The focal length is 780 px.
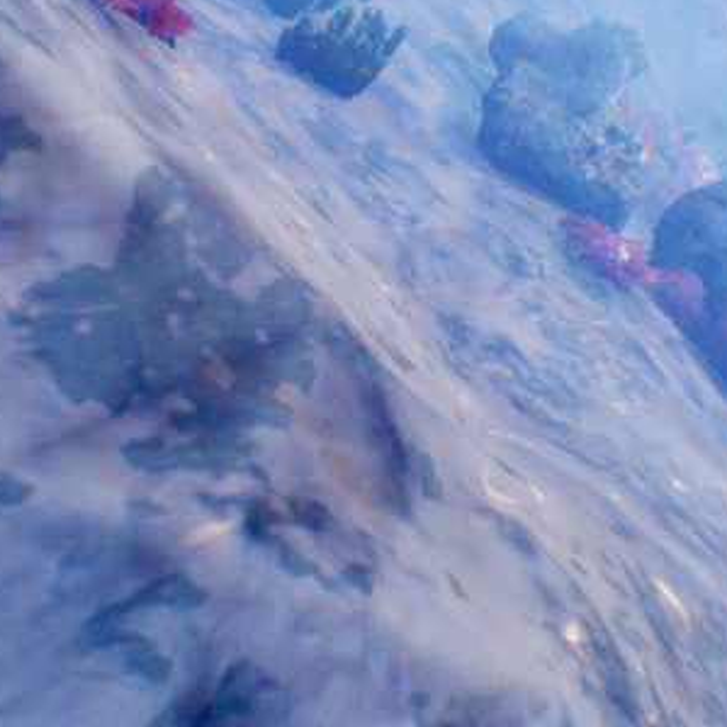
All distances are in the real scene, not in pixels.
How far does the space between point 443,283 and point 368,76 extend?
3.38 metres

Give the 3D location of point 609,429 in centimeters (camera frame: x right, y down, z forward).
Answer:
(225, 58, 682)

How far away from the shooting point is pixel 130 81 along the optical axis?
4007 mm

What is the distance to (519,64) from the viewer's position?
11.8 meters

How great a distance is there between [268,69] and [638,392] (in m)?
5.40

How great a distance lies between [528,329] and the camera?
747 centimetres

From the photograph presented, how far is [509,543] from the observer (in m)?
3.49

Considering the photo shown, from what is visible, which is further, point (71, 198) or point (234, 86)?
point (234, 86)

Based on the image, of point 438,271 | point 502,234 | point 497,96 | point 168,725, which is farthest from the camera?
point 497,96

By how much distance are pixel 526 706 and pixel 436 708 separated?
0.33 metres

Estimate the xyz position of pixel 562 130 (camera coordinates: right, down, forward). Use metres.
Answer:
(2.84, -3.30, 10.43)

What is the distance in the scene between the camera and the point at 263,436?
3088 mm

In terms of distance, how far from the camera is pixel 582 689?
2956 millimetres

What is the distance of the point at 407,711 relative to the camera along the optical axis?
2.69m

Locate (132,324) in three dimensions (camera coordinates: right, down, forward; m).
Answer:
(-0.86, -0.17, 3.21)

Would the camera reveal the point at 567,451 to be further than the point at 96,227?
Yes

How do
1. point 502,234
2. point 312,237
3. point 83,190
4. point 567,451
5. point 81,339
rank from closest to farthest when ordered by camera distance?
1. point 81,339
2. point 83,190
3. point 312,237
4. point 567,451
5. point 502,234

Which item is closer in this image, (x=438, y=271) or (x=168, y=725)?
(x=168, y=725)

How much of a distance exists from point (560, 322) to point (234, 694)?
589 cm

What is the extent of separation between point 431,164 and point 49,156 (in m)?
6.69

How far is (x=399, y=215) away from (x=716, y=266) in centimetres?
506

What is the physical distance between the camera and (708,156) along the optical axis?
1896 centimetres

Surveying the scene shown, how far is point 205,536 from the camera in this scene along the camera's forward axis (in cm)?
273
